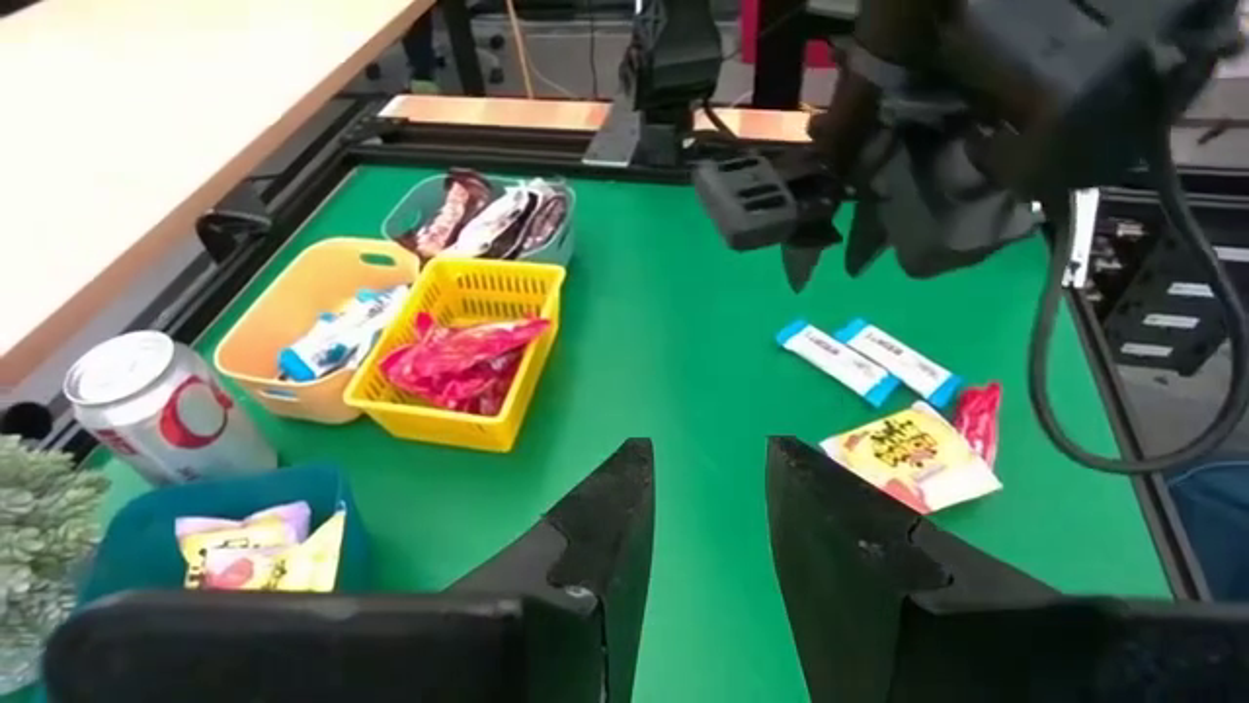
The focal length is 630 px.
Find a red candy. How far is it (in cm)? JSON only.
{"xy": [457, 368], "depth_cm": 42.4}
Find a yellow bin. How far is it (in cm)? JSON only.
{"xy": [475, 291], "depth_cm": 51.5}
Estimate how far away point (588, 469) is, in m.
0.430
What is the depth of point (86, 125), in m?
0.793
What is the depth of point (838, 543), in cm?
7.2
